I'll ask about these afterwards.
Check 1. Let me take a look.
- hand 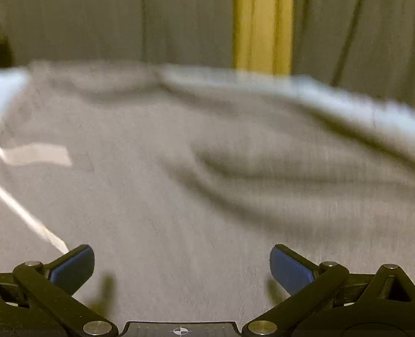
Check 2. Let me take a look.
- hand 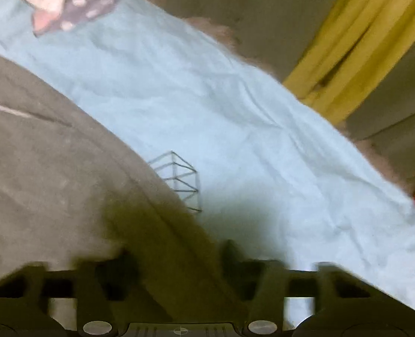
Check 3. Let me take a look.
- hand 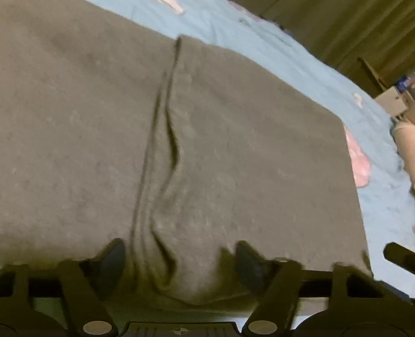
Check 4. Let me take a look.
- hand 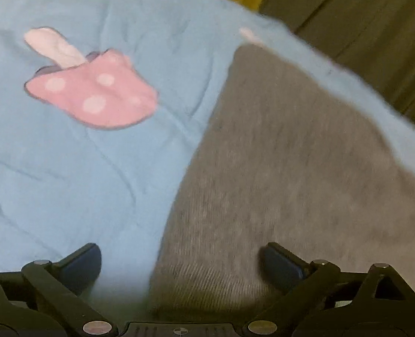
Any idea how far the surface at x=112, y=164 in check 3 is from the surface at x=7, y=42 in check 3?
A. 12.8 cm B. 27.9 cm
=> A.
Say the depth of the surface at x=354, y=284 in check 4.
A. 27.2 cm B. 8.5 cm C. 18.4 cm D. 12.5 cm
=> B.
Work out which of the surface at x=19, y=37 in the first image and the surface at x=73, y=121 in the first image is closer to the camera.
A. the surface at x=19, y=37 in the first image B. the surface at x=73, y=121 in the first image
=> B.
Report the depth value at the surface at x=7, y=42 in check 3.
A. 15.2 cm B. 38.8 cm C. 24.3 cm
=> A.
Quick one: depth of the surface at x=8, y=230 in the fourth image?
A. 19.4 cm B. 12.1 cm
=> B.
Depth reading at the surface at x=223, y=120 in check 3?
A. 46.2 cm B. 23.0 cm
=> B.
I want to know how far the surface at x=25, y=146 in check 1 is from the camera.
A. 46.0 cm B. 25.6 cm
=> B.
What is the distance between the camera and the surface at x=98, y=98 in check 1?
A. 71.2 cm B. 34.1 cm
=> B.
